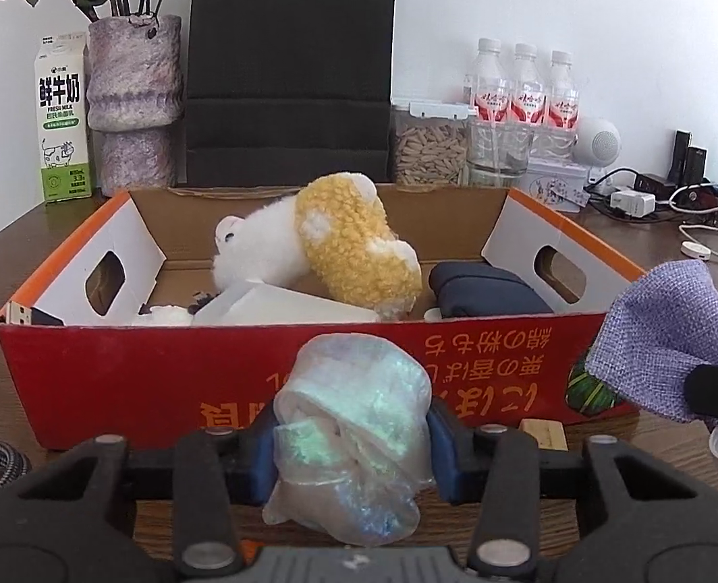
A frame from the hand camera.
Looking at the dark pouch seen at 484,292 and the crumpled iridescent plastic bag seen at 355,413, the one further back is the dark pouch.
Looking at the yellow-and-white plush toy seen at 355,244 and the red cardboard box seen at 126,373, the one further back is the yellow-and-white plush toy.
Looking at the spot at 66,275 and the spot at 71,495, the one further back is the spot at 66,275.
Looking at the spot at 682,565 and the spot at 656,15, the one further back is the spot at 656,15.
